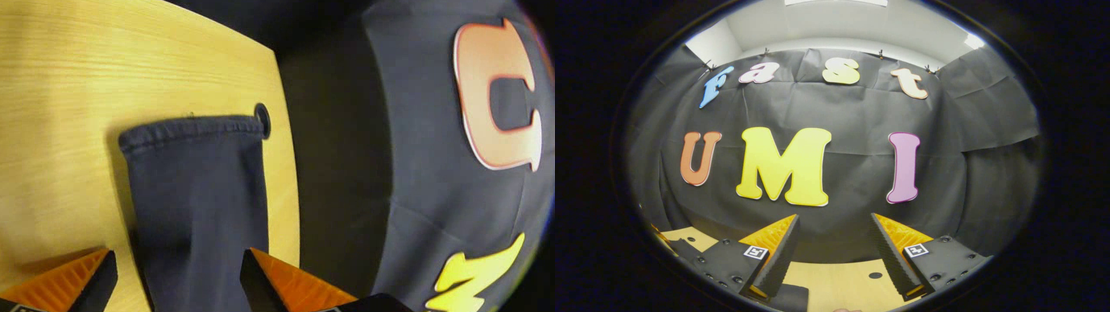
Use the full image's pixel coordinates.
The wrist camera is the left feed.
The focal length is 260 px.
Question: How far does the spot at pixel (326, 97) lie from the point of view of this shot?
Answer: The camera is 39 centimeters from the spot at pixel (326, 97).

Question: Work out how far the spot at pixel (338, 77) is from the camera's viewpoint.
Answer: The depth is 37 centimeters.

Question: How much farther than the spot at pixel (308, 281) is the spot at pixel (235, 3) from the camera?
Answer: About 28 centimeters.

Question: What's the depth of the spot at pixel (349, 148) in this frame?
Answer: 38 centimeters, roughly.

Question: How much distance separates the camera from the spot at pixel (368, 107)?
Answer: The spot at pixel (368, 107) sits about 36 centimeters away.

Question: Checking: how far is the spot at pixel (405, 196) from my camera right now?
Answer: Roughly 36 centimeters.

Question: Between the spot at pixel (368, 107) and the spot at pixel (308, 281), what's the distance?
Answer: Roughly 31 centimeters in a straight line.

